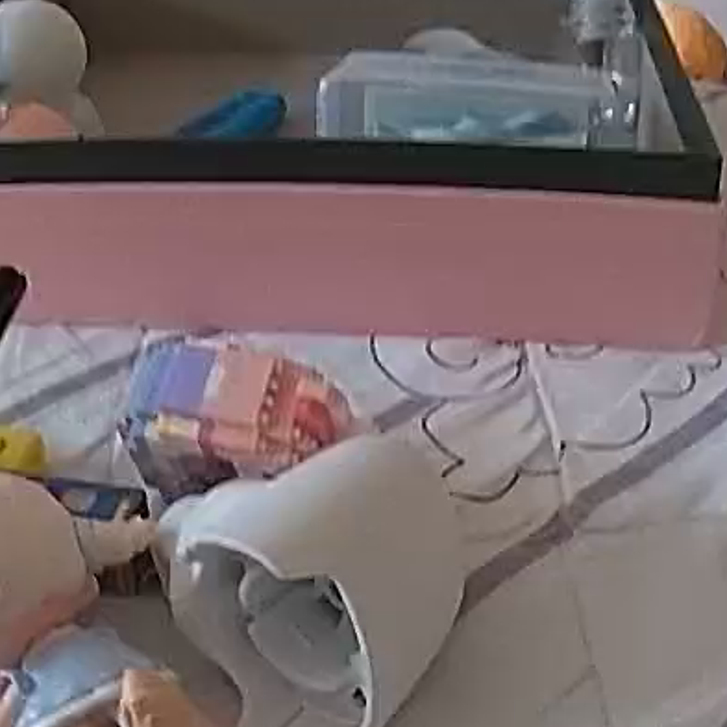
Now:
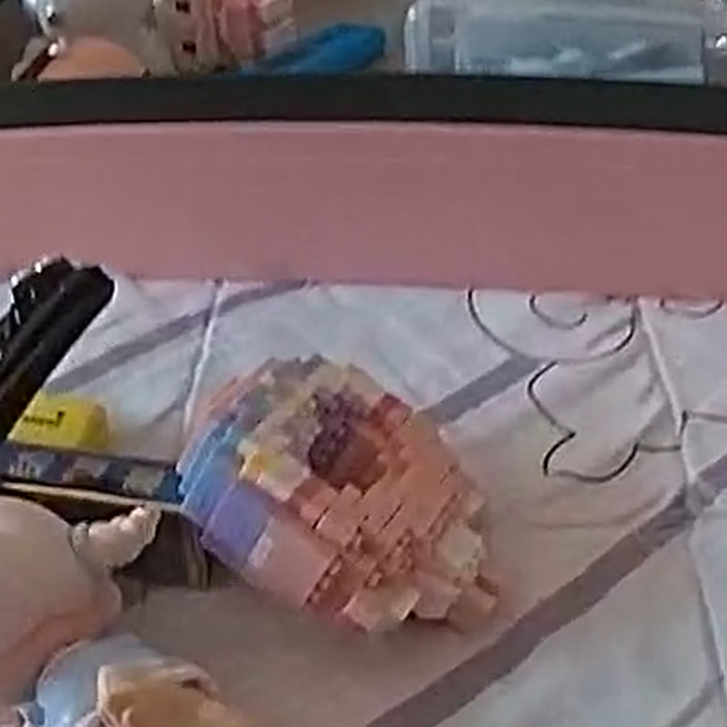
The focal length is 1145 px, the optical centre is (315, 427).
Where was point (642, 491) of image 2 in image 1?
[524, 509]
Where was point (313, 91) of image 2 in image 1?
[233, 155]
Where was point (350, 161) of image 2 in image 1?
[265, 220]
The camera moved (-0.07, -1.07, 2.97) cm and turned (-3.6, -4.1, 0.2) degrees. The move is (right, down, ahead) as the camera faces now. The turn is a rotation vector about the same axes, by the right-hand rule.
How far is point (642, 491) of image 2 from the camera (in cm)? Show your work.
In image 1: (524, 509)
Lens distortion: too large to triangulate
Estimated depth ≈ 23.2 cm
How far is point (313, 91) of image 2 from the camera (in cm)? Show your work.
In image 1: (233, 155)
Lens distortion: too large to triangulate
Estimated depth ≈ 27.1 cm
